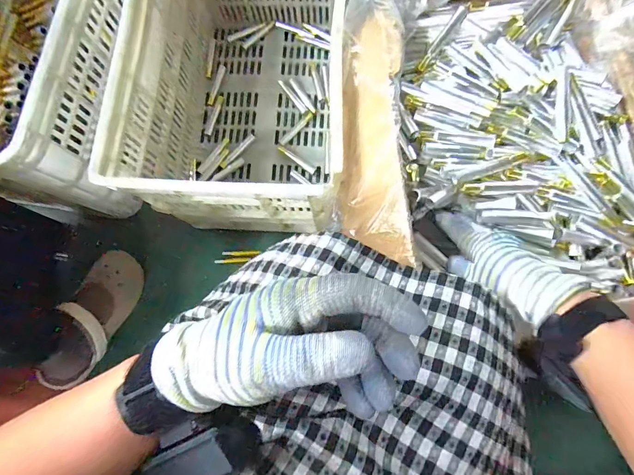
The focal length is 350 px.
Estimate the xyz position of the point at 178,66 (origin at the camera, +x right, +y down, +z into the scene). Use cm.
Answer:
(-23.9, -29.4, 60.9)

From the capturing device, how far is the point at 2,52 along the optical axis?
25.53 inches

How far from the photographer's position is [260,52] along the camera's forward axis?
724 millimetres

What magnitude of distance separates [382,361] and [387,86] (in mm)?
317

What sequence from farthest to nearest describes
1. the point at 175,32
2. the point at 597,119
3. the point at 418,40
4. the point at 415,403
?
the point at 175,32 > the point at 418,40 > the point at 597,119 > the point at 415,403

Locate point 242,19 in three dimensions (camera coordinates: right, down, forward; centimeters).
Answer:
(-15.1, -44.1, 71.5)

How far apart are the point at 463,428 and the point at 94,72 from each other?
25.23 inches

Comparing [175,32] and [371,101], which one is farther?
[175,32]

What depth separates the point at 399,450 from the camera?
25.4 cm

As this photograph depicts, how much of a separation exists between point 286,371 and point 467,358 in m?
0.156

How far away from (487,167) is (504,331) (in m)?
0.198

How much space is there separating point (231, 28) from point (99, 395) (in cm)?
72.3

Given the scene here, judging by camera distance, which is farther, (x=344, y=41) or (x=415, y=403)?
(x=344, y=41)

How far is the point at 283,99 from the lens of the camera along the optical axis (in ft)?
2.306

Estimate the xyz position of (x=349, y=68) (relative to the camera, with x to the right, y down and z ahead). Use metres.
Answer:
(0.043, -0.222, 0.465)

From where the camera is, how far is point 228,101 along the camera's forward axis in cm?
70.7

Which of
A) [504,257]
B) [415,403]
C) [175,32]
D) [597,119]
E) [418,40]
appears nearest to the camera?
[415,403]

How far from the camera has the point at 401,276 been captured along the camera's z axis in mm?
299

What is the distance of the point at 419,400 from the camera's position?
10.13 inches

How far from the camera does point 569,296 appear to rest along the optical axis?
0.291 meters

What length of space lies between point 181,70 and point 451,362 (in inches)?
24.73

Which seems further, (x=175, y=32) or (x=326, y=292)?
(x=175, y=32)

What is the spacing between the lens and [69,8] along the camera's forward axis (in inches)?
18.25
